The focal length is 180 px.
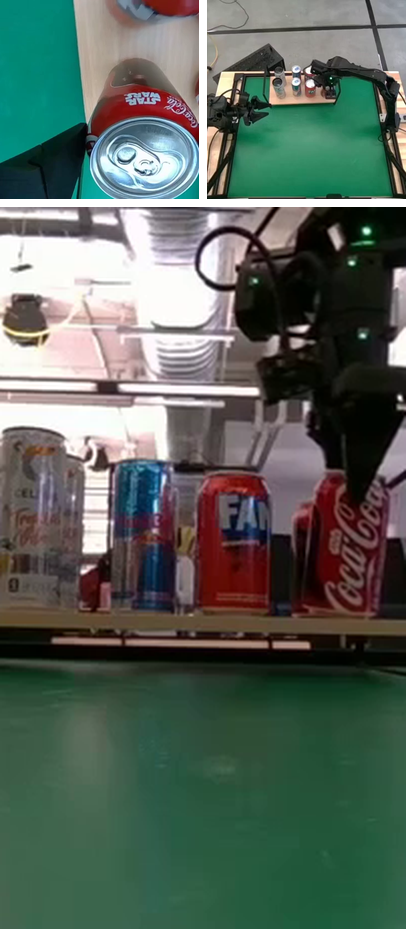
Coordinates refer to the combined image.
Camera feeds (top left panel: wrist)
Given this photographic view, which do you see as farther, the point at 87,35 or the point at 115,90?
the point at 87,35

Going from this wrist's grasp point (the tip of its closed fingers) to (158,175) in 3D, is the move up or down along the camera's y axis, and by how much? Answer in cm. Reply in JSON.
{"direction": "down", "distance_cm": 2.3}

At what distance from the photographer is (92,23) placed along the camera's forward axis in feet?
0.601

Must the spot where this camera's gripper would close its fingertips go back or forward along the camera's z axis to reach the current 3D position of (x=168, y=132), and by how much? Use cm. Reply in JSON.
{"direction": "back", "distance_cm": 2.1}

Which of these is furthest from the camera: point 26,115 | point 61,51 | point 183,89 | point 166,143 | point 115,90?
point 26,115

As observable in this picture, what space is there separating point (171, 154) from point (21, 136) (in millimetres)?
233

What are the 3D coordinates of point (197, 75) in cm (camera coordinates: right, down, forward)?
(11.5, -2.9, 19.7)

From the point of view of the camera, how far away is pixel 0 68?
0.783 ft

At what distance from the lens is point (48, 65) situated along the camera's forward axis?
0.238 metres

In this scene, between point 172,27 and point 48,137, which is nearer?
point 172,27

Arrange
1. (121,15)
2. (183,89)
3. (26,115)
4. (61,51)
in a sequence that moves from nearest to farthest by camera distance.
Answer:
(121,15) < (183,89) < (61,51) < (26,115)

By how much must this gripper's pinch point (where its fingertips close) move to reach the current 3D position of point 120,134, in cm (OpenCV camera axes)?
(-1.6, -0.1, -1.8)

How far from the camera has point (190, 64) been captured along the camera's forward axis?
0.193 metres

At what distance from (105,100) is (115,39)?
10.9 cm

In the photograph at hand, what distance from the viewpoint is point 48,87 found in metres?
0.248

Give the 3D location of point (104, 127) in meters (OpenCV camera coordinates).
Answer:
(0.003, 0.014, 0.091)

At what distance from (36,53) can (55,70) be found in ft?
0.095

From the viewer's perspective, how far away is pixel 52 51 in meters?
0.233

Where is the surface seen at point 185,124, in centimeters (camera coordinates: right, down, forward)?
(4.4, 1.3, 8.5)

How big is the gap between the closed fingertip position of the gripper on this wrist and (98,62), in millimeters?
111

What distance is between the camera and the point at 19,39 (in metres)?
0.228

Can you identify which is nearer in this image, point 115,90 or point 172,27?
point 115,90

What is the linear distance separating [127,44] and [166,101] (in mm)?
116

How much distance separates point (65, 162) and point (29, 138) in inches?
8.42

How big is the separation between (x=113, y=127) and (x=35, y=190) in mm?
42

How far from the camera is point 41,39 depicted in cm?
22.8

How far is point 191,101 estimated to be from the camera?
0.207 m
